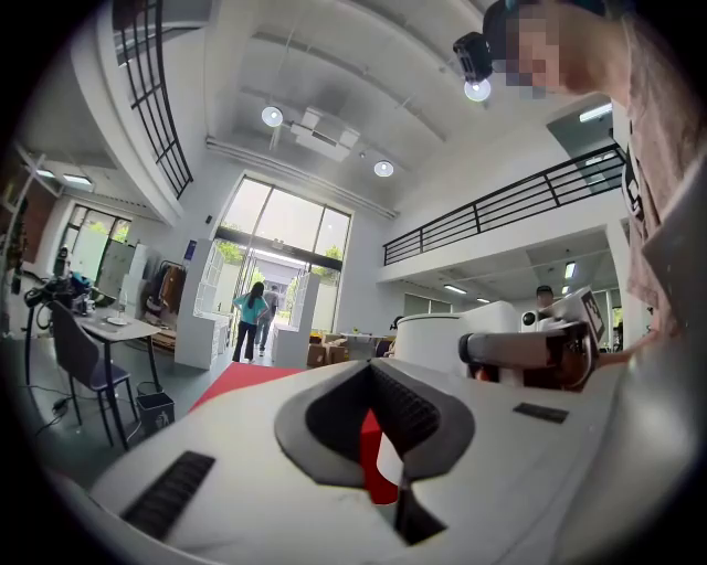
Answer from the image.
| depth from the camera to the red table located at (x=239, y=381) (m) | 0.57 |
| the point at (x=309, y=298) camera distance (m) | 3.11 |
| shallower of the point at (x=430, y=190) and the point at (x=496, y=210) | point at (x=496, y=210) |
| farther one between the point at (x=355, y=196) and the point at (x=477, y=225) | point at (x=355, y=196) |
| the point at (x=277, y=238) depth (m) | 4.02 |
